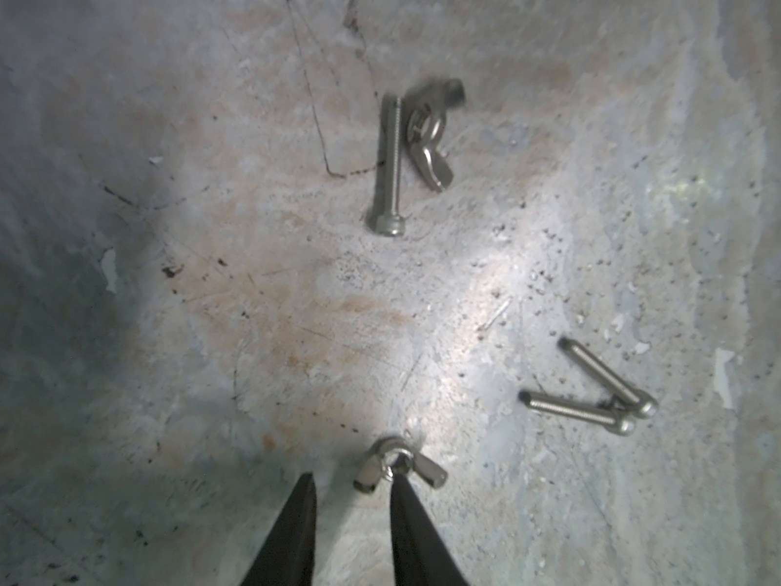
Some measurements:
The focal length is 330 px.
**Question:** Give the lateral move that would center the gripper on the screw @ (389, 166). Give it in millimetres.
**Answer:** right by 10

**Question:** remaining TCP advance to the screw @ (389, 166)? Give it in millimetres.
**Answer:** 39

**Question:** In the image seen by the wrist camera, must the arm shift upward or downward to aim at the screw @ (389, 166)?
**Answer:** up

